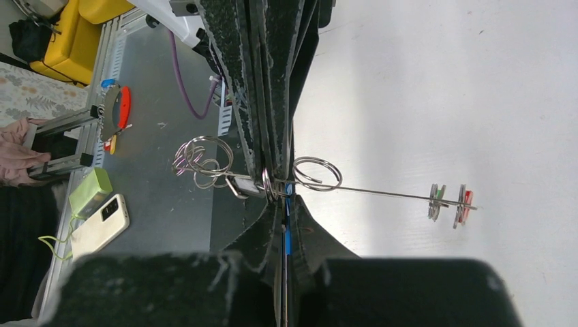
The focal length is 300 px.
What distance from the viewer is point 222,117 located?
54.4 centimetres

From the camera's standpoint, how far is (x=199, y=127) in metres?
0.56

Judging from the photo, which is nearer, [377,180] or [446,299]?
[446,299]

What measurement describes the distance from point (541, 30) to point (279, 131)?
416mm

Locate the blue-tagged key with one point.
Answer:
[287, 235]

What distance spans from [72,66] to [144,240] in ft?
6.94

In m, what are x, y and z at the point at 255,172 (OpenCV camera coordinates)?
(-0.014, 0.002, 0.120)

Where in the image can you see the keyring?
(338, 174)

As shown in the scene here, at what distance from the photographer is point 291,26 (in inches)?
3.95

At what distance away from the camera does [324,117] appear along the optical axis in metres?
0.45

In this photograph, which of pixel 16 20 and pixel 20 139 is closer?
pixel 20 139

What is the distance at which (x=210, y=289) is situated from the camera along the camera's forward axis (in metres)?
0.03

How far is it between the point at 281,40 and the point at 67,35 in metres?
2.54

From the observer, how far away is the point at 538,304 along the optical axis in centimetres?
29.0

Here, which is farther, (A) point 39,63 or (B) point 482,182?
(A) point 39,63

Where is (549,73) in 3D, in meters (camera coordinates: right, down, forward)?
(0.300, -0.107, 0.337)

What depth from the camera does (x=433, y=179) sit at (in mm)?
361

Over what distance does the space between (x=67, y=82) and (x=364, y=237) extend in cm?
261.9

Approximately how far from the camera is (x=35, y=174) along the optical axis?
0.76m
